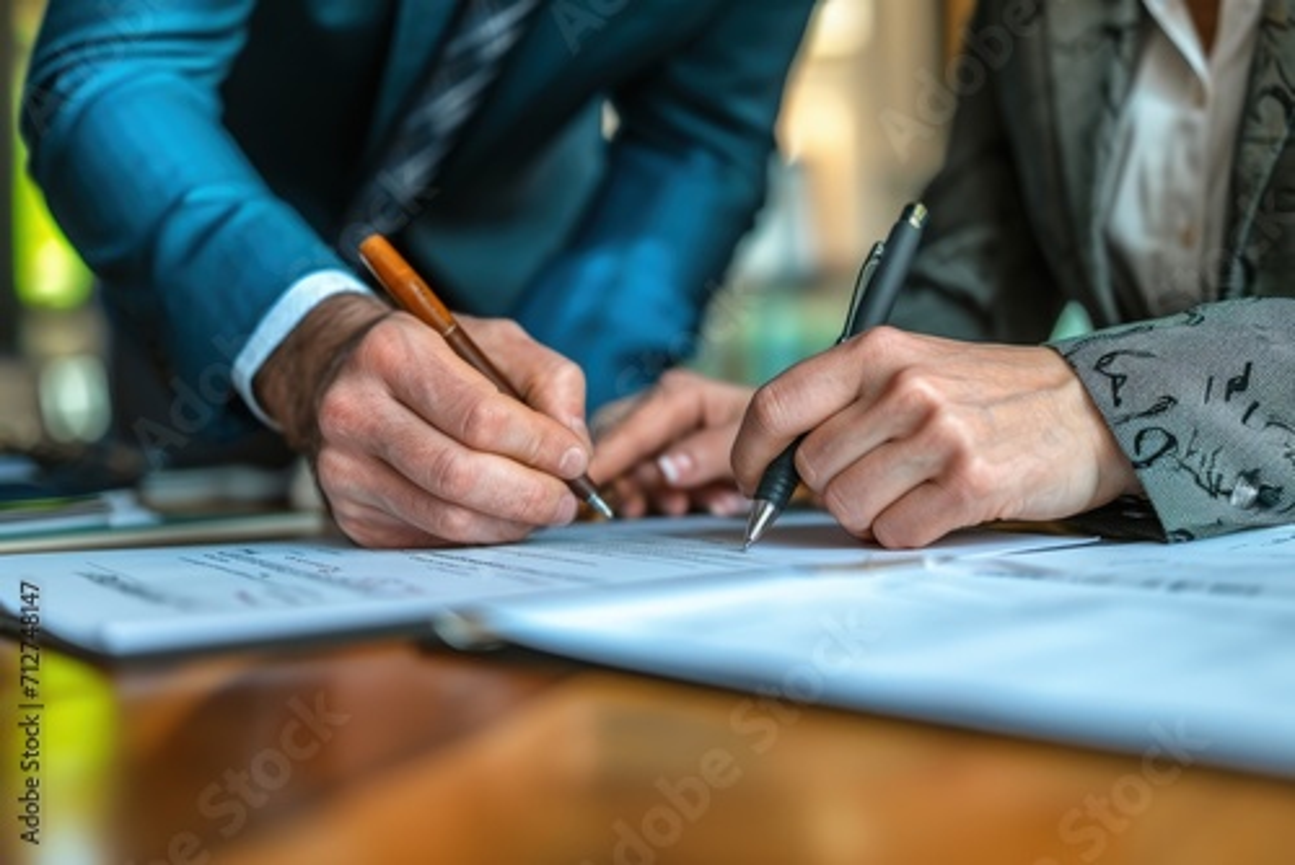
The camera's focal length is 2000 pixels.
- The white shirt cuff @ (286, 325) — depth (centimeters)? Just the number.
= 73.3
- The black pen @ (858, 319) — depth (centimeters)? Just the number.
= 67.4
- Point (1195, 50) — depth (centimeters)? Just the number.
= 82.1
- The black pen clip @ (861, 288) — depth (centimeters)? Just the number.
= 68.2
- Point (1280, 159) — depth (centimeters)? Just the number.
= 77.8
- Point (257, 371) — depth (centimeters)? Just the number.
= 75.2
